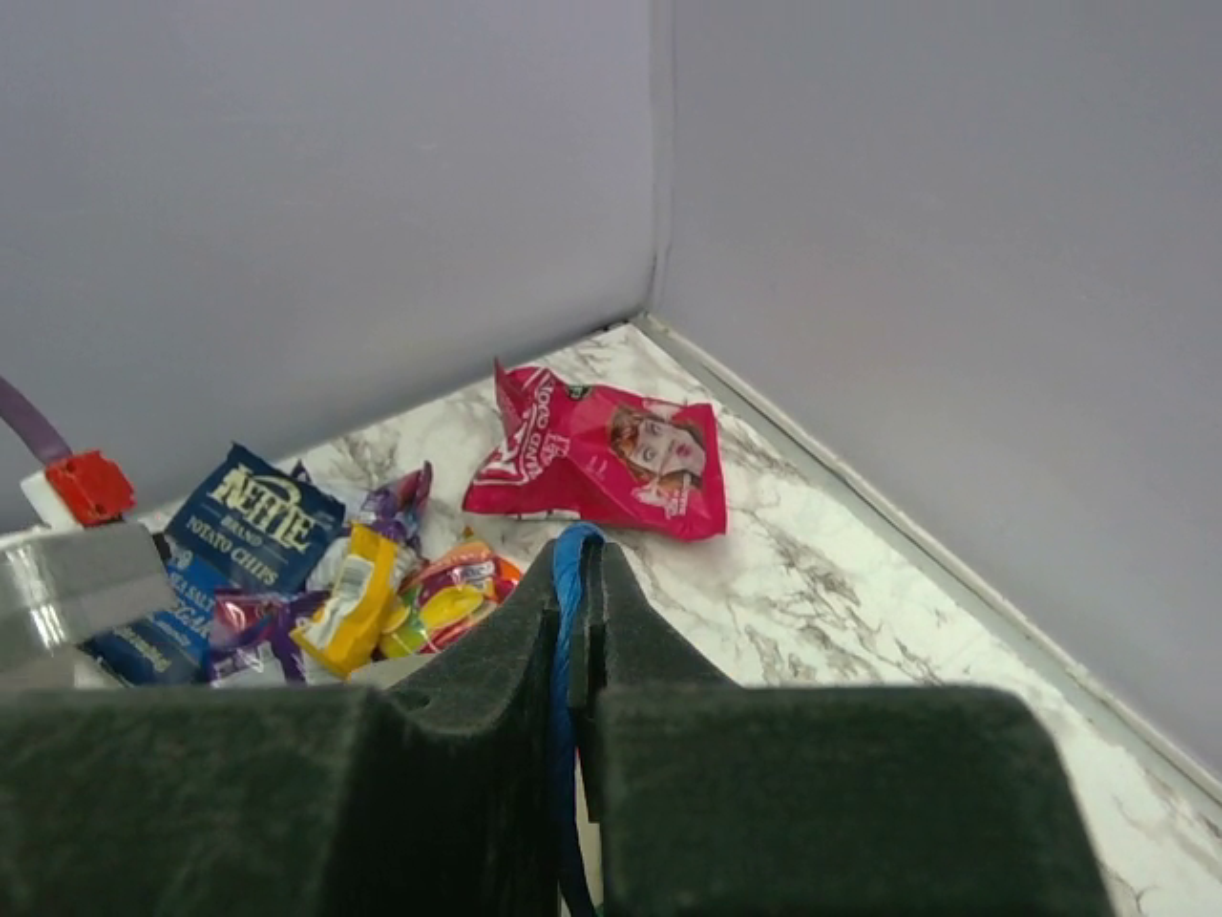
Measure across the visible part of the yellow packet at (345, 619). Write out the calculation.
Real size ≈ 10.1 cm
Endpoints: (320, 664), (391, 541)
Apparent size = √((391 − 320)² + (664 − 541)²) = 142 px
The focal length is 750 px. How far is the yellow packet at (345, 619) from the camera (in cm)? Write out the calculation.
Distance = focal length × real size / apparent size = 750 × 10.1 / 142 = 53.3 cm
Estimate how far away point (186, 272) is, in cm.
61.4
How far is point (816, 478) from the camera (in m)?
0.736
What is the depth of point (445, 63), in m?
0.633
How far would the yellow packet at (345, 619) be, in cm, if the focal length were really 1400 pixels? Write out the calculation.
Distance = focal length × real size / apparent size = 1400 × 10.1 / 142 = 99.6 cm
